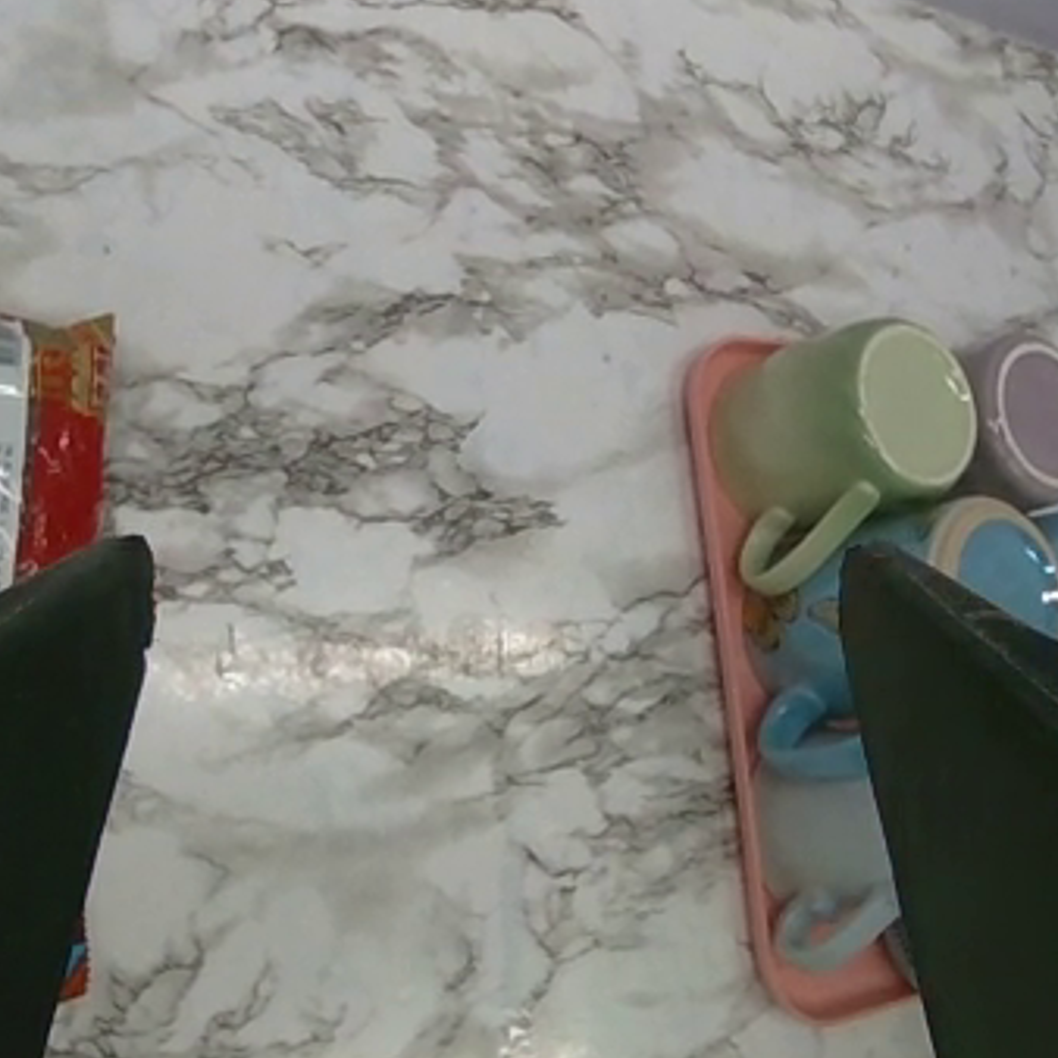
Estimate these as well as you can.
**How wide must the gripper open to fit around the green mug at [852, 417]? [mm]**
The physical width of the green mug at [852, 417] comes out to 115 millimeters.

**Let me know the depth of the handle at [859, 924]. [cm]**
Measured from the camera, the handle at [859, 924] is 48.4 centimeters away.

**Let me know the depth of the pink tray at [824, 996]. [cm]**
The z-distance from the camera to the pink tray at [824, 996] is 53.0 centimeters.

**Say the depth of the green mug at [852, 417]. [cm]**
From where the picture was taken, the green mug at [852, 417] is about 50.7 centimeters away.

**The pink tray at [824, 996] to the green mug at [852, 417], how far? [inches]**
Going straight from the pink tray at [824, 996] to the green mug at [852, 417] covers 10.0 inches.

